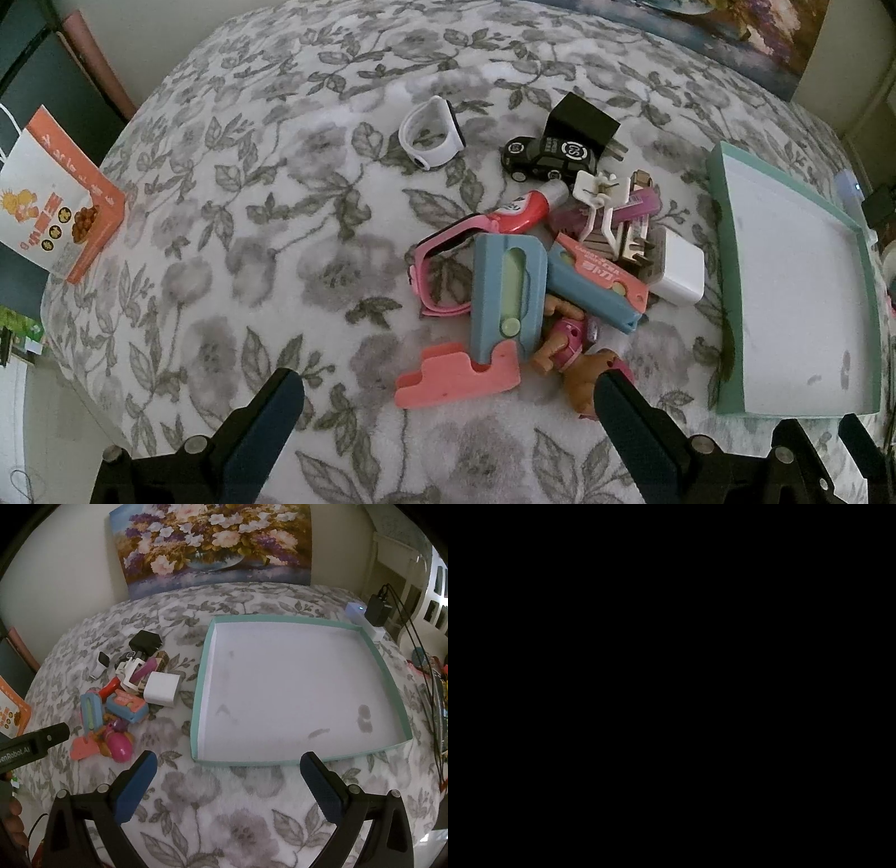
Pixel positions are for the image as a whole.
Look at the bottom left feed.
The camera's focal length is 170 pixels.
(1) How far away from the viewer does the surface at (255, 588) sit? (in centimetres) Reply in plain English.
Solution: In camera coordinates, the surface at (255, 588) has a depth of 38.0 cm.
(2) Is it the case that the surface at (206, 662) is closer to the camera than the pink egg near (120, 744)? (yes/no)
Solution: no
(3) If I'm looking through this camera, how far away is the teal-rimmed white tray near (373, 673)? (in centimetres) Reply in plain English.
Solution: The estimated depth of the teal-rimmed white tray near (373, 673) from the camera is 21.1 cm.
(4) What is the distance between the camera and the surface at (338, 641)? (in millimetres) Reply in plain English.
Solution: From the viewpoint of this photo, the surface at (338, 641) is 250 mm away.
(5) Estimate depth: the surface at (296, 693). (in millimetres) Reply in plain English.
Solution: The surface at (296, 693) lies at roughly 208 mm from the camera.
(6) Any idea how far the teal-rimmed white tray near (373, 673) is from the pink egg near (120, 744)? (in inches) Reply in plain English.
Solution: A string stretched from the teal-rimmed white tray near (373, 673) to the pink egg near (120, 744) would measure 15.3 in.
